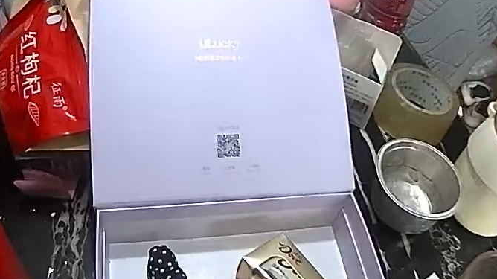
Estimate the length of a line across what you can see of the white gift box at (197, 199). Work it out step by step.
True size ≈ 21.9 cm
Edges: (97, 211), (353, 181)
Size in the image = √((353 − 97)² + (211 − 181)²) = 258 px
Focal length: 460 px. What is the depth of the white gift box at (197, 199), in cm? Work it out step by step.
Distance = focal length × true size / size in the image = 460 × 21.9 / 258 = 39.0 cm
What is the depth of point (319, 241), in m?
0.414
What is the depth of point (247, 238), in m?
0.411
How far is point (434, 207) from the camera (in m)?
0.430
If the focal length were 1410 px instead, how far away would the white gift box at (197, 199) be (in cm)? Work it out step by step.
Distance = focal length × true size / size in the image = 1410 × 21.9 / 258 = 119.7 cm
